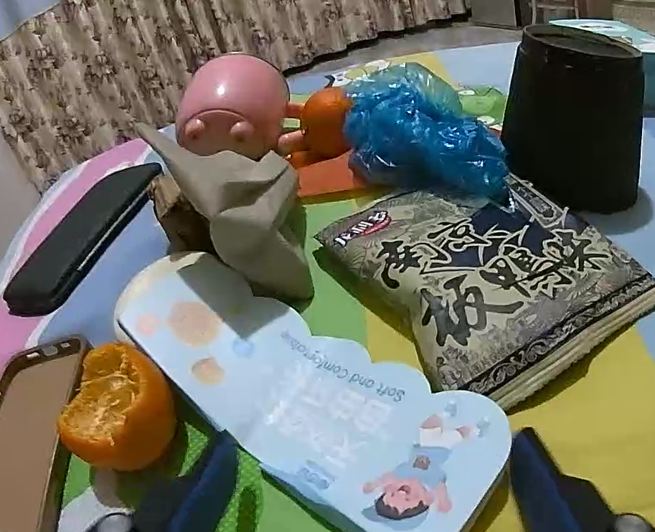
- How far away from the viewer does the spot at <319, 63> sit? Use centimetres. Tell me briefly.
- Maybe 243.0 cm.
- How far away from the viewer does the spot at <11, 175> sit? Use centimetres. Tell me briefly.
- Maybe 136.6 cm.
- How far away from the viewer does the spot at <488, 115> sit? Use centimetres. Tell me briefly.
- Maybe 26.7 cm.
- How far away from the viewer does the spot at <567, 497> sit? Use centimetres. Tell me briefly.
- Maybe 7.0 cm.
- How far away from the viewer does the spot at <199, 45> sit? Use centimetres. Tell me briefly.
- Maybe 200.0 cm.
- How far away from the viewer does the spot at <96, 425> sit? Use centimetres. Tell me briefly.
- Maybe 12.4 cm.
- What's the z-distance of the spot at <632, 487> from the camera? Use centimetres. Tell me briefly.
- 8.7 cm from the camera.
